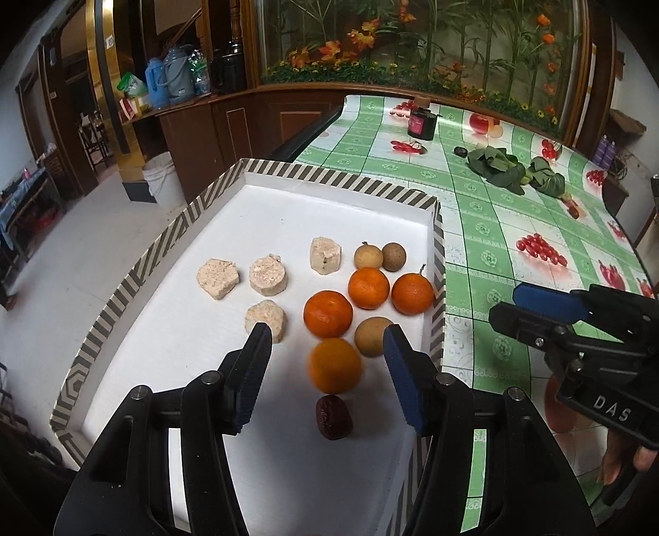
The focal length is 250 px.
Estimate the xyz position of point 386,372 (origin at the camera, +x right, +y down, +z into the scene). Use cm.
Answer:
(4.0, 6.8, 15.5)

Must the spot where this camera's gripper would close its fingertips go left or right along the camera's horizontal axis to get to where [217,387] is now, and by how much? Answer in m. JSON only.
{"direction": "left", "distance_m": 0.035}

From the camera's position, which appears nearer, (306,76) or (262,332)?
(262,332)

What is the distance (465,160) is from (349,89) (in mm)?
896

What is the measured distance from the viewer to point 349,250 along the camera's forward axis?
228 millimetres

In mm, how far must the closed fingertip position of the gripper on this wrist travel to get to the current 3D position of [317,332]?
30

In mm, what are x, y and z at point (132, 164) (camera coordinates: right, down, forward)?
(-1535, -830, 1451)

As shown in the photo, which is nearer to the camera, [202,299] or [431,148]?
[202,299]

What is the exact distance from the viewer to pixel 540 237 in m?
0.255

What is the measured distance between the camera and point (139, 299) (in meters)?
0.167

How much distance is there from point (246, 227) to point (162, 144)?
6.303 ft

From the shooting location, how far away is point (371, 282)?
0.584 ft

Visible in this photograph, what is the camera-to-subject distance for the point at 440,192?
0.309 meters

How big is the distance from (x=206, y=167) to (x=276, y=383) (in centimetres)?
153.0

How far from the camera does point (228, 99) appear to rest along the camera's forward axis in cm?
104.3

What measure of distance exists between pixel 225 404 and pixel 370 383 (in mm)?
109

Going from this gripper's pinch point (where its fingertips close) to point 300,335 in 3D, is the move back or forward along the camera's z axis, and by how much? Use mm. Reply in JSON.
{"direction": "forward", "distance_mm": 43}

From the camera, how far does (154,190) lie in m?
1.453

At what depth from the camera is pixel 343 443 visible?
126 millimetres

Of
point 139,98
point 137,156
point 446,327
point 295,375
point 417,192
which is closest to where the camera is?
point 295,375

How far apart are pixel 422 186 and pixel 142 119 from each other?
6.269 feet

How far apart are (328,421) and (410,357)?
0.068 metres

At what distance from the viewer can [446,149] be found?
0.423m

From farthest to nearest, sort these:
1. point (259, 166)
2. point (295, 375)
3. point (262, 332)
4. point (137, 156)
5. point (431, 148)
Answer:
point (137, 156) > point (431, 148) > point (259, 166) > point (295, 375) > point (262, 332)

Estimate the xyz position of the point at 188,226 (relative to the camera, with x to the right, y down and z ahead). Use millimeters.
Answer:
(-130, -40, 210)

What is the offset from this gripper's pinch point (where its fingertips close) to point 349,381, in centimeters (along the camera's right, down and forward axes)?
(1.4, 3.0, 0.8)

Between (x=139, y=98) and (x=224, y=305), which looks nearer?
(x=224, y=305)
